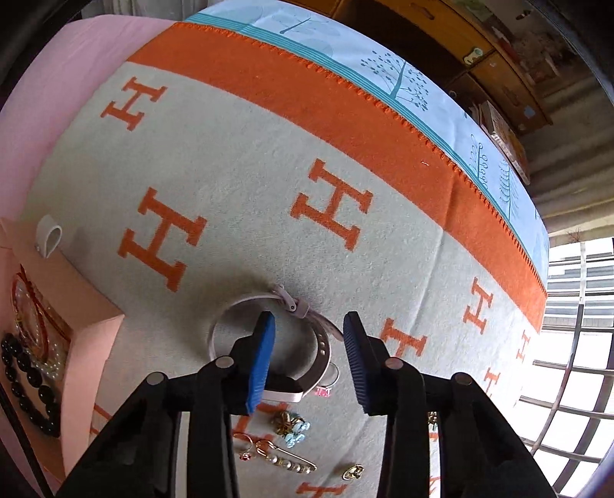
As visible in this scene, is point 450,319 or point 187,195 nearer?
point 187,195

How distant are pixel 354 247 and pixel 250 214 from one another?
6.4cm

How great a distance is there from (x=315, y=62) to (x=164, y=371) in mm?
251

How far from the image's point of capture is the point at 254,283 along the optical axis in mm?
124

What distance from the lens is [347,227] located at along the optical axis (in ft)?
0.462

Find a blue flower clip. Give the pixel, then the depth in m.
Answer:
(294, 425), 0.121 m

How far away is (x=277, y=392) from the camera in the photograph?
105mm

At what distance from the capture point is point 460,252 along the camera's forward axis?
16.8cm

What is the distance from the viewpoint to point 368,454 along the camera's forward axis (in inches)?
5.24

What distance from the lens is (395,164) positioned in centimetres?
15.6

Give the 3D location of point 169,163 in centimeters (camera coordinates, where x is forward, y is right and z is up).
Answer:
(11.5, -8.1, 5.7)

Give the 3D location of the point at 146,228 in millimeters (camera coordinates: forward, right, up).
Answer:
(110, -89, 17)

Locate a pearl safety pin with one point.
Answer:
[288,458]

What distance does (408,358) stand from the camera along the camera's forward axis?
0.481 ft

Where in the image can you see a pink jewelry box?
(88, 337)

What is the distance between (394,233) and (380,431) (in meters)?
0.148

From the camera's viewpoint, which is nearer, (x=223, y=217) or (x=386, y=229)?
(x=223, y=217)

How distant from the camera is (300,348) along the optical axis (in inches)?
5.07

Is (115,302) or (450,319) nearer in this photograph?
(115,302)

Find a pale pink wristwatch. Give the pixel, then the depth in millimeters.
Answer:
(269, 303), 127 millimeters

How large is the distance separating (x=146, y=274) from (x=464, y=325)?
0.777ft

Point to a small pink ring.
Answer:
(326, 387)
